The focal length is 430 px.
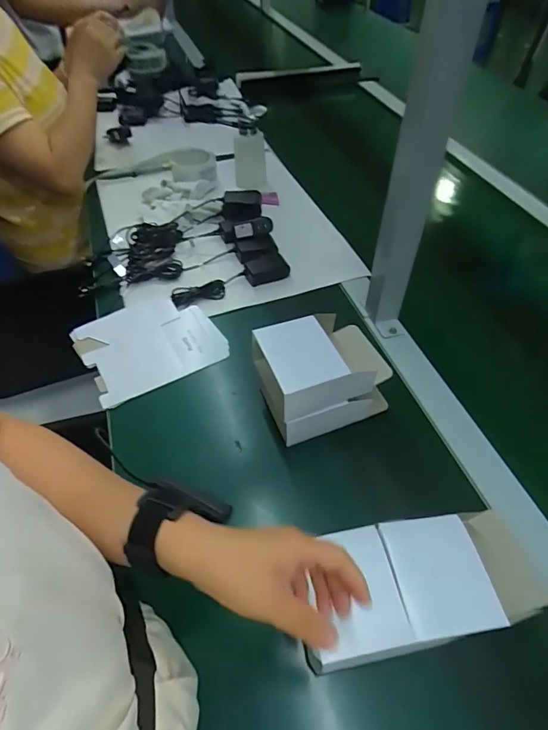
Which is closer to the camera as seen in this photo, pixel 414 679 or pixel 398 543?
pixel 398 543

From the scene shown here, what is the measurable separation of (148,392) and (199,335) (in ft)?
0.368

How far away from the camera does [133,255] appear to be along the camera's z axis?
2.478ft

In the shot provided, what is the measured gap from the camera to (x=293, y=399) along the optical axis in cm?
46.8

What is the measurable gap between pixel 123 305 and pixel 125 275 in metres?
0.071

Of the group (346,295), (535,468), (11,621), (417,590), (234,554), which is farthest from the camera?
(535,468)

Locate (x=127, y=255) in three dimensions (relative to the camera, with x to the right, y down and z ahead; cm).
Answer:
(-25.9, -19.4, 76.4)

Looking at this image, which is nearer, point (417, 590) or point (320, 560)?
point (320, 560)

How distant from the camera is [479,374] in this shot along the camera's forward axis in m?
0.888

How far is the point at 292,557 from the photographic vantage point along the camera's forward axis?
298 mm

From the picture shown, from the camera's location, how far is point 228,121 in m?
1.121

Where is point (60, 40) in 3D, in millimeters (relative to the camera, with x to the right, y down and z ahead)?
(-604, -919, 1225)

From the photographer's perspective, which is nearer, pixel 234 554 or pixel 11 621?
pixel 11 621

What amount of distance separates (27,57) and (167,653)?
112.9 centimetres

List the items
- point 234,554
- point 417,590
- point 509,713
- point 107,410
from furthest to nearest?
point 107,410
point 509,713
point 417,590
point 234,554

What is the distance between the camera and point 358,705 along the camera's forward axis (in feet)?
1.559

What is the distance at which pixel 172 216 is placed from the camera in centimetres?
84.0

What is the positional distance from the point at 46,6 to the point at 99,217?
671mm

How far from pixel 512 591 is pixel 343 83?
1411 millimetres

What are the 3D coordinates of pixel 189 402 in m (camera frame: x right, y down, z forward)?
(-0.124, 0.056, 0.636)

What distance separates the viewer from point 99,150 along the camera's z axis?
1058mm

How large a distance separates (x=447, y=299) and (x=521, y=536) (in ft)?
1.445

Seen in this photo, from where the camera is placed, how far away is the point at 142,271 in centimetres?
73.8
